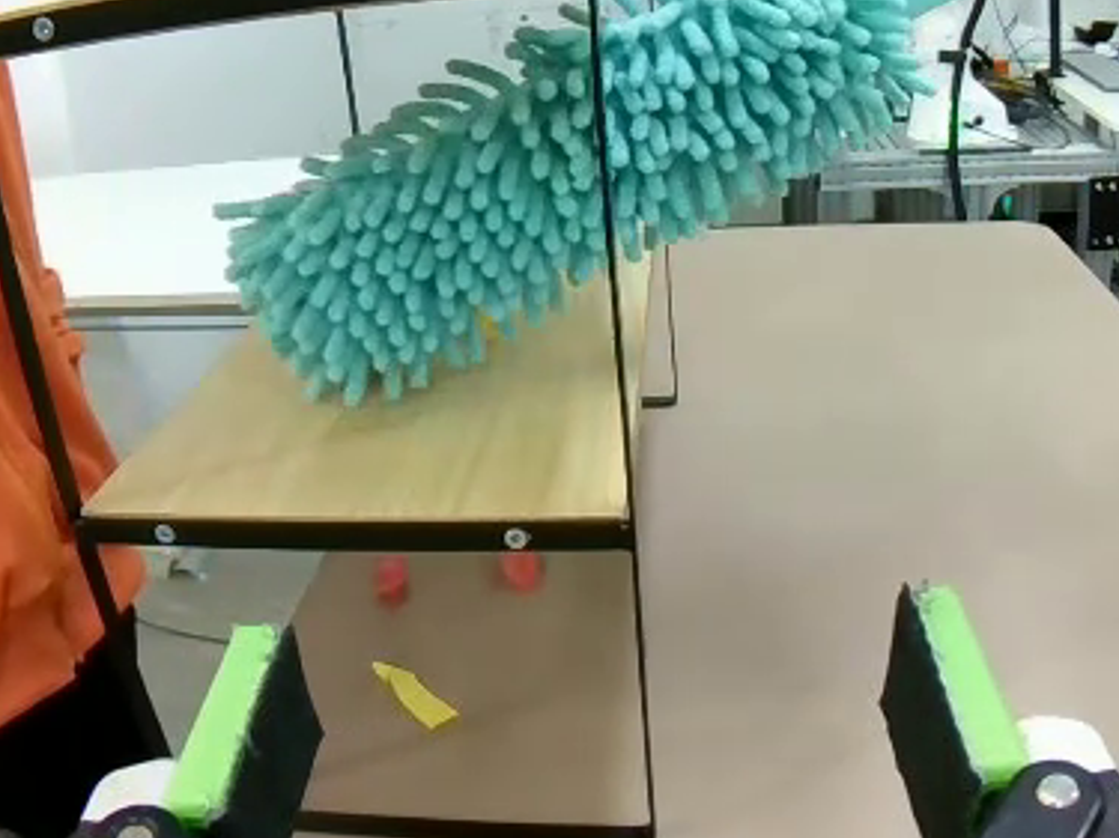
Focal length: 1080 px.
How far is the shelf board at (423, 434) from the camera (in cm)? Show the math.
True span ≈ 19.8 cm
Endpoints: (104, 484), (614, 405)
Apparent span = √((614 − 104)² + (484 − 405)²) = 516 px
Distance = focal length × true span ÷ apparent span = 1080 × 19.8 ÷ 516 = 41.4 cm
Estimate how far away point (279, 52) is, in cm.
273.8
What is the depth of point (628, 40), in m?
0.390
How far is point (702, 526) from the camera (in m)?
0.610
